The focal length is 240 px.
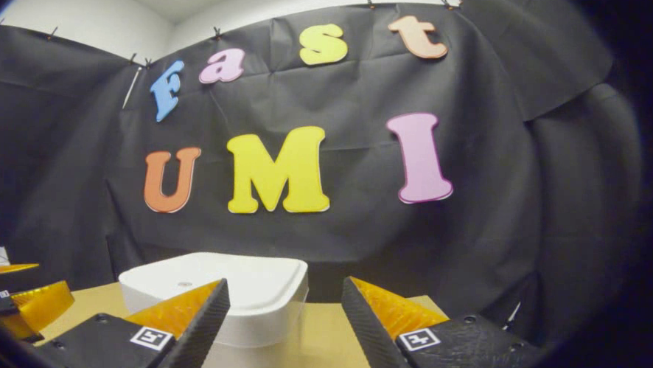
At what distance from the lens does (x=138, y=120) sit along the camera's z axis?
879 mm

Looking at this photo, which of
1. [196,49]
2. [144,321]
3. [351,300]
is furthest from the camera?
[196,49]

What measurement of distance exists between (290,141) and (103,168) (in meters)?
0.986

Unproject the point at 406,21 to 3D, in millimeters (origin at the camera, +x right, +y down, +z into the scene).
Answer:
(363, -733, 687)

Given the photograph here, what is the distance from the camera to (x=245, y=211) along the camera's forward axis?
73.1cm

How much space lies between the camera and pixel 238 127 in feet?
2.545

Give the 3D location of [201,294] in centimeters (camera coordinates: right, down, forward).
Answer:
(-7.2, 7.7, 11.1)

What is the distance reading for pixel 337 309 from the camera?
62.4 centimetres

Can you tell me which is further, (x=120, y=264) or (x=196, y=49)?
(x=196, y=49)

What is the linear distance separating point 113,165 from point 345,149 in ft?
3.710

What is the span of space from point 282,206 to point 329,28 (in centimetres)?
83.4

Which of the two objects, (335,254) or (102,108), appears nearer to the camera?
(335,254)

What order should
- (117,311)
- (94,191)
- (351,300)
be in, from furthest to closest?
1. (94,191)
2. (117,311)
3. (351,300)

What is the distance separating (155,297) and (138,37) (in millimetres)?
2007

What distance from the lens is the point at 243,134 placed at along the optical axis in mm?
767

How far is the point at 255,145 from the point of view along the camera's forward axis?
2.470ft

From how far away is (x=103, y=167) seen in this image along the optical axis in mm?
767

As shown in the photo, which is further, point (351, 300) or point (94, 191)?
point (94, 191)

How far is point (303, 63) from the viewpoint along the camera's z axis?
77.9cm

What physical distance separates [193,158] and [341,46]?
0.763 m

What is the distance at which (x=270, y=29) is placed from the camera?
84.4 cm

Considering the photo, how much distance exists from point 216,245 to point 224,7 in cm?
206.5

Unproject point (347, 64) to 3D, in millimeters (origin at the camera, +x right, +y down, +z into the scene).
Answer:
(93, -486, 746)
